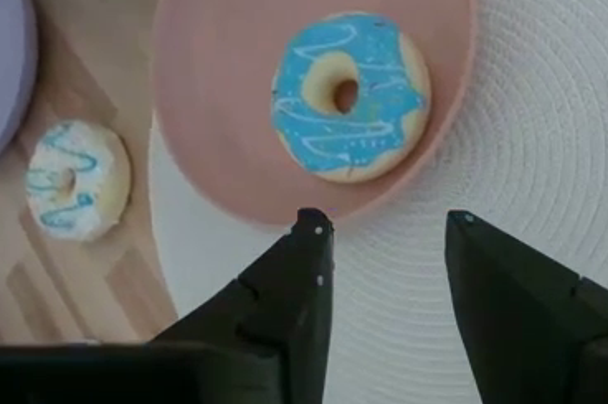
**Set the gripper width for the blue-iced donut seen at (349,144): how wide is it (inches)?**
About 3.1 inches across.

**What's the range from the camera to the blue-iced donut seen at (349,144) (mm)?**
I'd say 249 millimetres.

